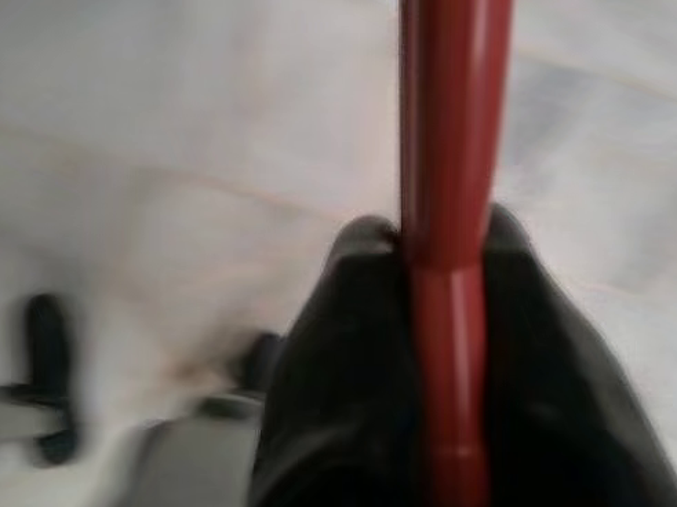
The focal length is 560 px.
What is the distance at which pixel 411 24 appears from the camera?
0.195 ft

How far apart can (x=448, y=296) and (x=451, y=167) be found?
0.01 m

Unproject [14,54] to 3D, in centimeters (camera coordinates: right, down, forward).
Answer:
(-43.7, -26.9, 74.0)

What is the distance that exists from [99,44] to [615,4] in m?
0.66

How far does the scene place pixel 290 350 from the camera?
2.57 inches

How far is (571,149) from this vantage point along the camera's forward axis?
0.65m

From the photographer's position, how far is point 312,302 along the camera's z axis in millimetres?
71

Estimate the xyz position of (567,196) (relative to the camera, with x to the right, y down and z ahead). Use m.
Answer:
(0.265, -0.067, 0.641)

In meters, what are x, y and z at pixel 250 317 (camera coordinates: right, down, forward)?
(-0.099, 0.071, 0.633)

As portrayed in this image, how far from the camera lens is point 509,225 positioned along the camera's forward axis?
78 millimetres

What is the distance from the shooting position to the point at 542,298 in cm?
6.6

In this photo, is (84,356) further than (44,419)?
Yes

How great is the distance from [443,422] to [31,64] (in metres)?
0.84

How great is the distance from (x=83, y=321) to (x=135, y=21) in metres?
0.38

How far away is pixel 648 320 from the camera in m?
0.65

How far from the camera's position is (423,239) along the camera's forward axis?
0.06 meters

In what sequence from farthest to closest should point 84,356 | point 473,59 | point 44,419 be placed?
point 84,356, point 44,419, point 473,59

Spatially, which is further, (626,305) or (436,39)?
(626,305)

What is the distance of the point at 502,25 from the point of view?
5.7 cm

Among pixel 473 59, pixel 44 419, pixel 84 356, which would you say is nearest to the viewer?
pixel 473 59

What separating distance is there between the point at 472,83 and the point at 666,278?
704 millimetres

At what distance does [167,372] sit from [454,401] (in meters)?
0.62

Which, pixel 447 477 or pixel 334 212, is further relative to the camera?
pixel 334 212
